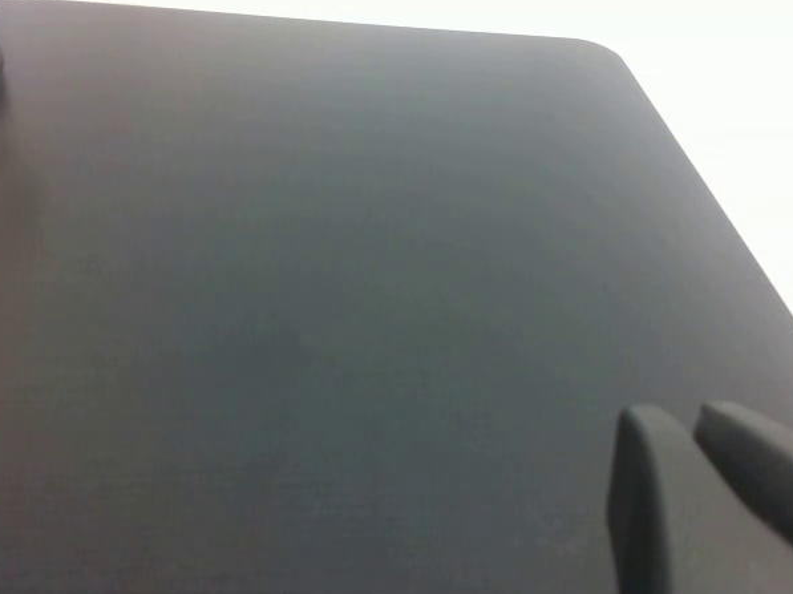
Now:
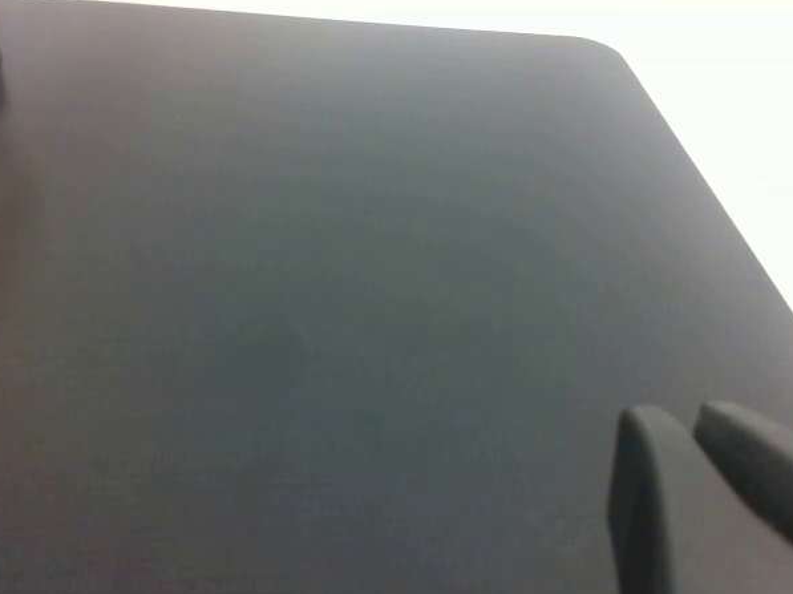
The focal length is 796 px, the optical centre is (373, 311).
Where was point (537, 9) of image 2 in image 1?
[536, 11]
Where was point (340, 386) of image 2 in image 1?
[340, 386]
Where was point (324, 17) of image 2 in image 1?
[324, 19]
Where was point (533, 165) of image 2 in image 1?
[532, 166]
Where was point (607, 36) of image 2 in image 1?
[606, 38]
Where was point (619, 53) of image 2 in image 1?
[618, 55]
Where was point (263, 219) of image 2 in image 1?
[264, 221]
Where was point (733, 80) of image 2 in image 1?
[732, 82]
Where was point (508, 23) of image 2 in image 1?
[507, 25]
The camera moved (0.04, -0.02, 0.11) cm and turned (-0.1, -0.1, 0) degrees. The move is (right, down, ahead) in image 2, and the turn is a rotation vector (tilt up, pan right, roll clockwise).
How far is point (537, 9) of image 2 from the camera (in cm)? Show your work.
In image 1: (536, 11)
Lens distortion: small
Without the rotation = (536, 11) rotated by (0.1, 0.1, 0) degrees = (538, 9)
Disparity in x = 538 - 537 = 1 px, too small to triangulate
Estimated depth ≈ 53.6 cm
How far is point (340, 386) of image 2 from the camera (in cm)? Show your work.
In image 1: (340, 386)
Lens distortion: small
Without the rotation = (340, 386) rotated by (0.1, 0.1, 0) degrees = (341, 385)
Disparity in x = 341 - 340 = 1 px, too small to triangulate
Estimated depth ≈ 27.6 cm
